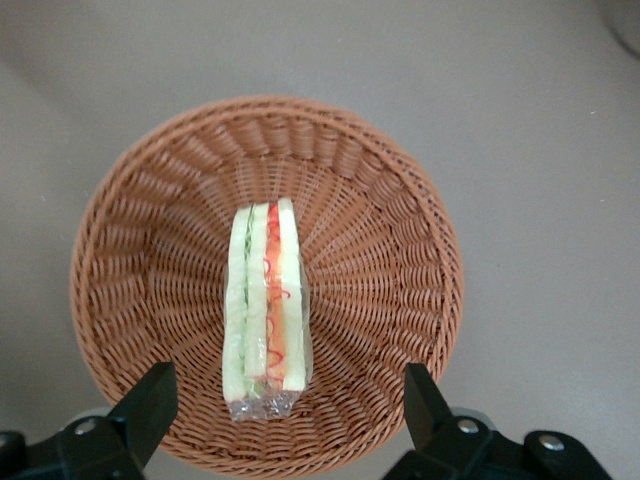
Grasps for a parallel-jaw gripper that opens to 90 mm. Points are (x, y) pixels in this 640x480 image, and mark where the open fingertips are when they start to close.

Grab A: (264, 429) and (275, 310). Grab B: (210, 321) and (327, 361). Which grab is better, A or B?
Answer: B

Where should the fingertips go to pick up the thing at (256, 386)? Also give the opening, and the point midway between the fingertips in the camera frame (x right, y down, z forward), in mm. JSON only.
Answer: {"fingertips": [[208, 326], [323, 310]], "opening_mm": 74, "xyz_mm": [-36, 47, 247]}

